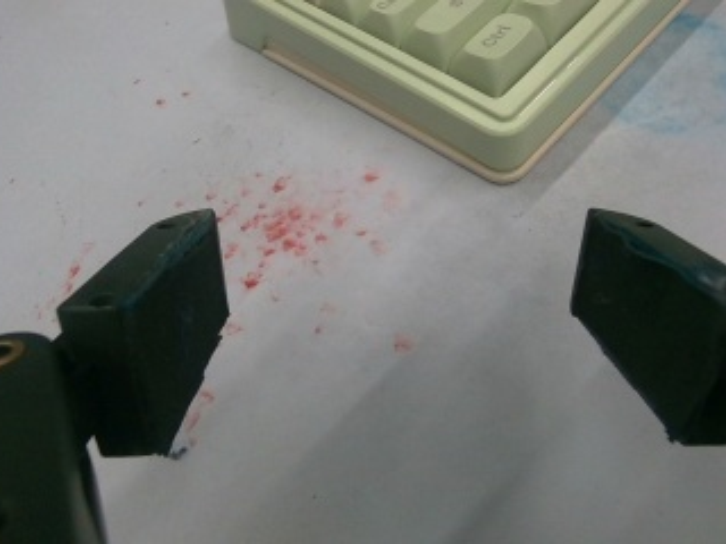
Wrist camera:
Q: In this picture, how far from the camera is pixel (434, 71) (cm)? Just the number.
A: 14.0
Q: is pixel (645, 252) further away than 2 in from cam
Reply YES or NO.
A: YES
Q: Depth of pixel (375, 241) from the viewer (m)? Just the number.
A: 0.147
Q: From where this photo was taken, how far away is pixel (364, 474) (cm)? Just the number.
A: 11.7
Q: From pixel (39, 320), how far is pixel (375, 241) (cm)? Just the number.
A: 11.9
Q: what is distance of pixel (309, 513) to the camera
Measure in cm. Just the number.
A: 11.6
